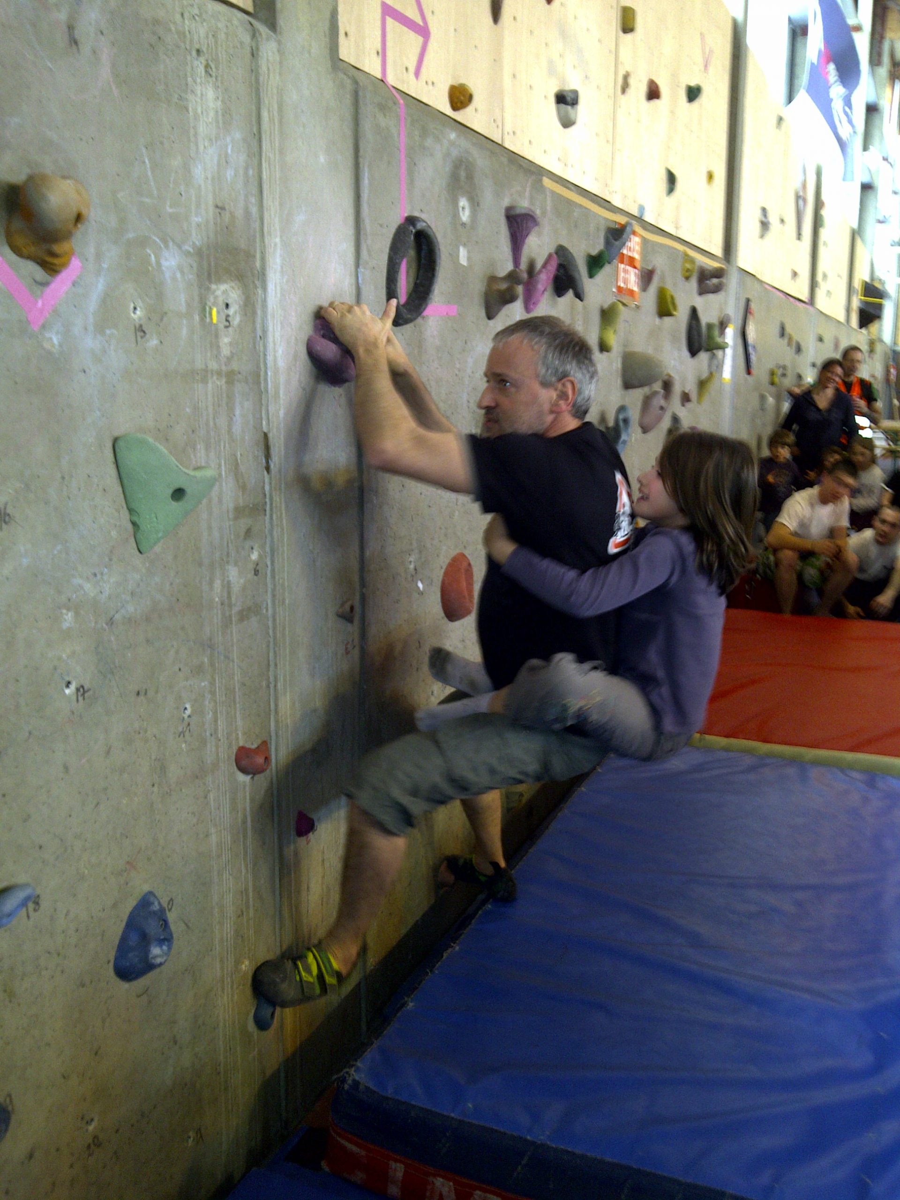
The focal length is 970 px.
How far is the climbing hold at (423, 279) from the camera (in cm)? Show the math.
Edges: (416, 215), (407, 324)
Physical size ≈ 23.2 cm
Size in the image = √((416 - 407)² + (324 - 215)²) = 109 px
Distance = focal length × physical size / size in the image = 970 × 23.2 / 109 = 206.5 cm
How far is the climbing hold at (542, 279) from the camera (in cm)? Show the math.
Edges: (556, 255), (523, 307)
Physical size ≈ 17.4 cm
Size in the image = √((556 - 523)² + (307 - 255)²) = 62 px
Distance = focal length × physical size / size in the image = 970 × 17.4 / 62 = 272.2 cm
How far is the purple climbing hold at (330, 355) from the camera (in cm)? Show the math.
Edges: (314, 322), (355, 377)
Physical size ≈ 12.6 cm
Size in the image = √((355 - 314)² + (377 - 322)²) = 69 px
Distance = focal length × physical size / size in the image = 970 × 12.6 / 69 = 177.1 cm
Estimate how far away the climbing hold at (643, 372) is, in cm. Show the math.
Edges: (621, 369), (664, 369)
Physical size ≈ 16.8 cm
Size in the image = 664 - 621 = 43 px
Distance = focal length × physical size / size in the image = 970 × 16.8 / 43 = 379.0 cm
